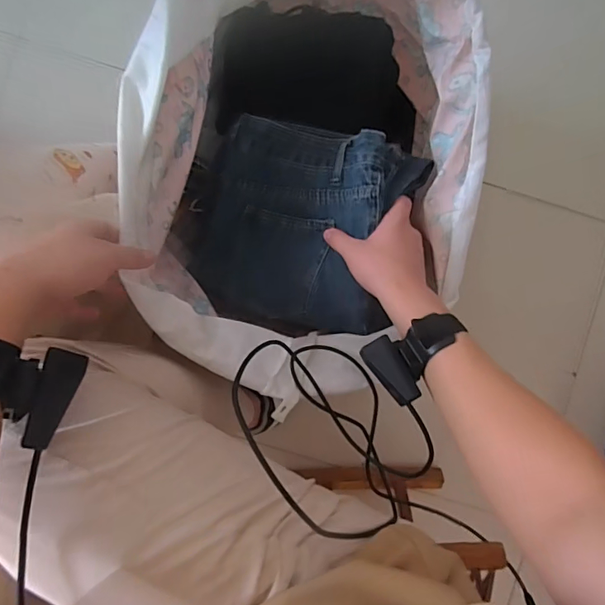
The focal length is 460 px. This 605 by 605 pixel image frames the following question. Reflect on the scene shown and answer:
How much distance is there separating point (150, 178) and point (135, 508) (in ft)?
1.090

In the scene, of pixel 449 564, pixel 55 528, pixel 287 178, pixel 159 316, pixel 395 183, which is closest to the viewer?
pixel 55 528

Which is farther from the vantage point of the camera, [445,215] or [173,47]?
[445,215]

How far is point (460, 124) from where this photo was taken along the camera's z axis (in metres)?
0.558

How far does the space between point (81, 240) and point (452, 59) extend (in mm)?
467

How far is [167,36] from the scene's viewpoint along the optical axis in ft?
1.506

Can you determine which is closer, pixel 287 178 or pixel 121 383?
pixel 121 383

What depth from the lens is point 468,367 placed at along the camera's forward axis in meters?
0.422

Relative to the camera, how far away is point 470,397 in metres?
0.414

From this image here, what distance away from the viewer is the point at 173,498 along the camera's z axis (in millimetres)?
375

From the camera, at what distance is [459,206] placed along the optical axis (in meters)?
0.549

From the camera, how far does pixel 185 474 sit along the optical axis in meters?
0.394

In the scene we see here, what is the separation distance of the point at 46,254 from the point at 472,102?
48.3 centimetres

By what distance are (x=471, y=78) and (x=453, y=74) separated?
23mm

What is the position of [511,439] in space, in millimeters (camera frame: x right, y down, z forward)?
(172, 113, 382)

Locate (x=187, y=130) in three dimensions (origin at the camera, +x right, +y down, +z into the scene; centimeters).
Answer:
(-13.5, -20.1, 54.0)

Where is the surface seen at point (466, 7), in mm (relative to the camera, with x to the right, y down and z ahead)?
(186, -335, 524)

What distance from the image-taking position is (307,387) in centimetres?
54.0

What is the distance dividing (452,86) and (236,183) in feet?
0.958

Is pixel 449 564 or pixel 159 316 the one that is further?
pixel 159 316

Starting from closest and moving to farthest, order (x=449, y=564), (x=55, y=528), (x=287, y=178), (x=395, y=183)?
(x=55, y=528), (x=449, y=564), (x=395, y=183), (x=287, y=178)

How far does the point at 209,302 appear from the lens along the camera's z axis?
61.3 centimetres

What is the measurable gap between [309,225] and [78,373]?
337 millimetres
